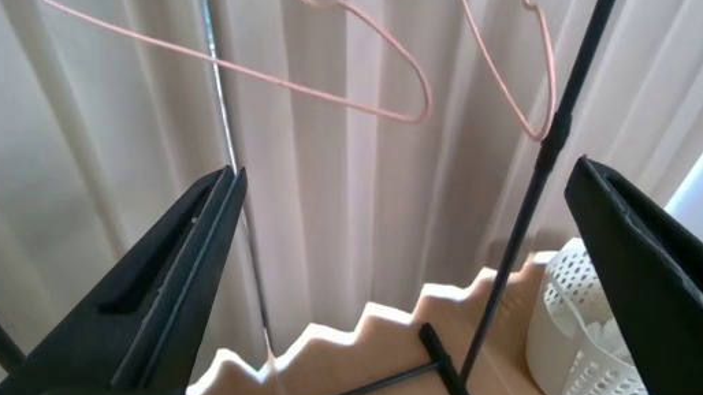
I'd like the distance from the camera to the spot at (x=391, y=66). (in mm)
The depth is 796mm.
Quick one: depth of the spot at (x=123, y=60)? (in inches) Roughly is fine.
I'd say 25in.
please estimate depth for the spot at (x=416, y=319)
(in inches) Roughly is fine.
The depth is 52in.
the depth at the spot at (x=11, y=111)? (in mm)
625mm from the camera.
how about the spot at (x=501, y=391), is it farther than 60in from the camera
no
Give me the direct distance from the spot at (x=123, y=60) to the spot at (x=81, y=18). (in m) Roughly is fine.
Roughly 0.07m.
